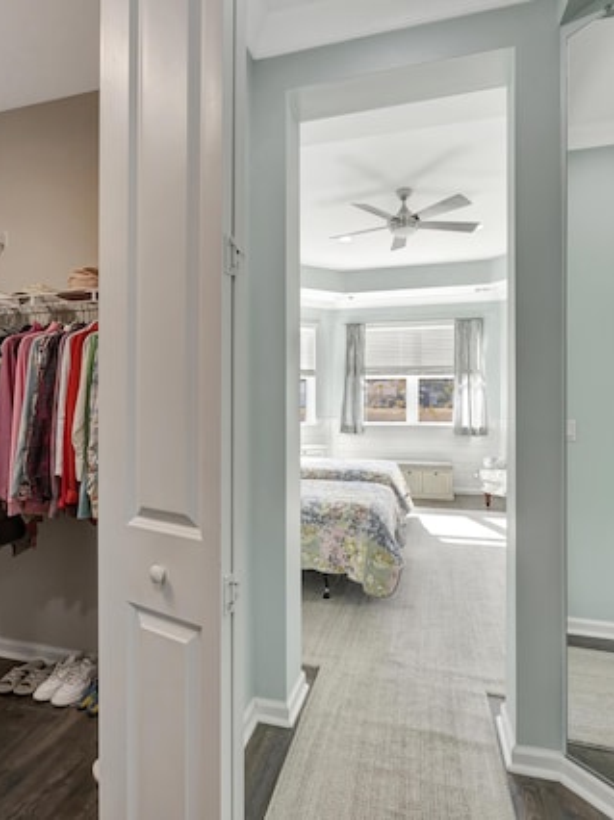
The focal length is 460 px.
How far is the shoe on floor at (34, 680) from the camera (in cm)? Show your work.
Endpoints: (47, 664), (18, 696)
Physical span ~ 18.7 cm
Apparent span = sqrt((47 - 18)**2 + (696 - 664)**2) = 43 px
Depth = focal length * physical span / apparent span = 460 * 18.7 / 43 = 200.0 cm
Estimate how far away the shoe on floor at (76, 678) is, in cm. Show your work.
Endpoints: (93, 657), (57, 707)
Physical span ~ 26.3 cm
Apparent span = sqrt((93 - 57)**2 + (707 - 657)**2) = 62 px
Depth = focal length * physical span / apparent span = 460 * 26.3 / 62 = 195.1 cm
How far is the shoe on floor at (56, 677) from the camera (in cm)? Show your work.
Endpoints: (76, 653), (37, 701)
Physical span ~ 27.1 cm
Apparent span = sqrt((76 - 37)**2 + (701 - 653)**2) = 62 px
Depth = focal length * physical span / apparent span = 460 * 27.1 / 62 = 201.1 cm
